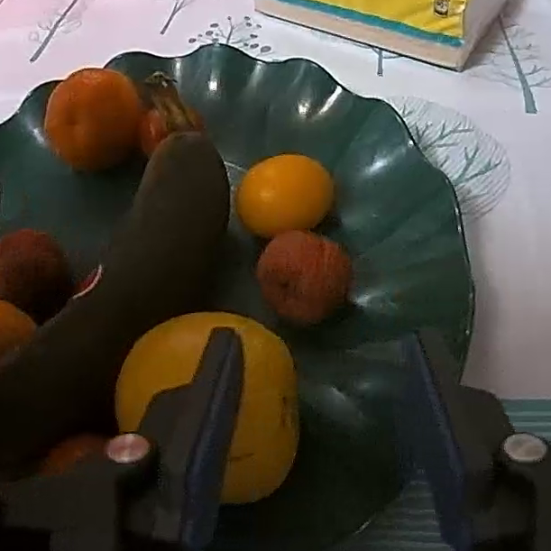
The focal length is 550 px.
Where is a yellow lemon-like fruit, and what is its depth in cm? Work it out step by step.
Location: (288, 191)
Edges: (236, 204), (333, 185)
Size in the image = √((333 - 236)² + (204 - 185)²) = 99 px
Actual size ≈ 3.6 cm
Distance = focal length · actual size / size in the image = 550 · 3.6 / 99 = 20.0 cm
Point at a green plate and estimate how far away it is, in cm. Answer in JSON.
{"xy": [399, 215], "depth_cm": 19.9}
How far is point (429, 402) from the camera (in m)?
0.093
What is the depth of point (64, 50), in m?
0.318
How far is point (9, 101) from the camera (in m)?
0.288
